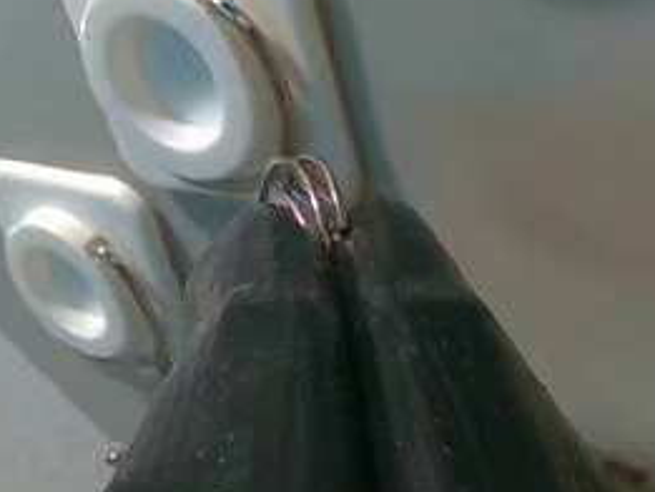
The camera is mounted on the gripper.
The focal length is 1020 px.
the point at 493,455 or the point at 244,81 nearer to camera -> The point at 493,455
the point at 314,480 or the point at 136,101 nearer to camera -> The point at 314,480
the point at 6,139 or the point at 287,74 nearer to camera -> The point at 287,74
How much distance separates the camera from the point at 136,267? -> 0.159m
